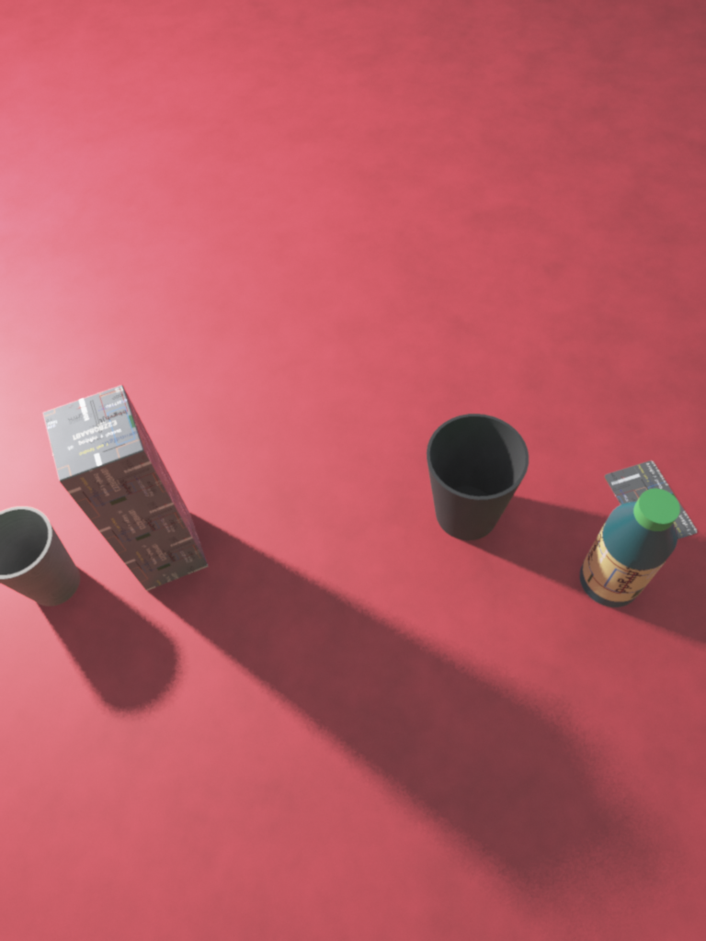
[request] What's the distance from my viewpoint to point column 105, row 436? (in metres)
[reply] 0.519 m.
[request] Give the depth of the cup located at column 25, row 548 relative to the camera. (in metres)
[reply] 0.665 m.
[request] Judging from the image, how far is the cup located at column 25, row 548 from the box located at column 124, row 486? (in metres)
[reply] 0.195 m.
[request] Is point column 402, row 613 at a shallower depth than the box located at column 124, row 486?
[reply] No.
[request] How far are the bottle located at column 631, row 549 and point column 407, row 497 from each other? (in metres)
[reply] 0.228 m.
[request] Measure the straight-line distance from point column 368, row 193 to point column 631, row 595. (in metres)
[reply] 0.625 m.
